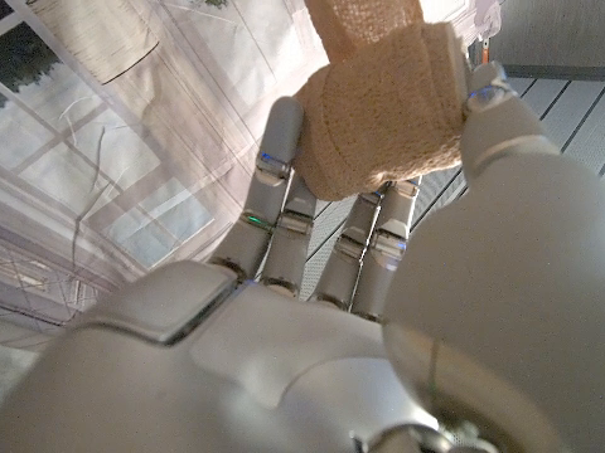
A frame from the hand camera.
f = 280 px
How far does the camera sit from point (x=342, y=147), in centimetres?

10.8 centimeters

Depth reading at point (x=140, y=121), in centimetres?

55.1 centimeters

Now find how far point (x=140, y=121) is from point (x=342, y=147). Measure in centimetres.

55.2 centimeters

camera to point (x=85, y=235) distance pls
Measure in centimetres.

59.5 centimeters

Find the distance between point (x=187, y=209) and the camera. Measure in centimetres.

62.2 centimeters

